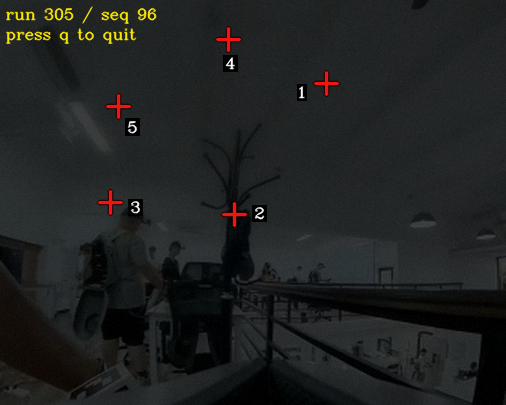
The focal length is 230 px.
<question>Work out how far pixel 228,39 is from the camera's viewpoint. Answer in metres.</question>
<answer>~2.73 metres</answer>
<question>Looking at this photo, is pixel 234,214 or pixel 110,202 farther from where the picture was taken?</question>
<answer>Pixel 110,202</answer>
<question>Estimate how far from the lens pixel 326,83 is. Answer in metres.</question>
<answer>~3.34 metres</answer>
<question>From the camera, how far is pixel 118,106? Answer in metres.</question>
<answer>~3.55 metres</answer>
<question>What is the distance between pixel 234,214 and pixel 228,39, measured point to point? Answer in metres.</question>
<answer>~2.79 metres</answer>
